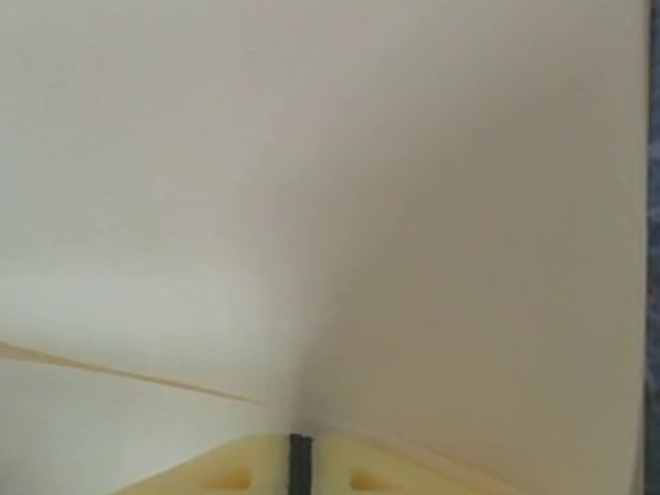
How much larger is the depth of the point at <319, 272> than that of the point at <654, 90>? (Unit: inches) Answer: ~0.9 inches
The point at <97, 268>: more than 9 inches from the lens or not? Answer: no
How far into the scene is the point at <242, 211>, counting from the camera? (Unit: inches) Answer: ~3.6 inches
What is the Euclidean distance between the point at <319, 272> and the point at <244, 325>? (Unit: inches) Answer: ~0.5 inches
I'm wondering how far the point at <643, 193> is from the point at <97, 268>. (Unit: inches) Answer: ~2.6 inches
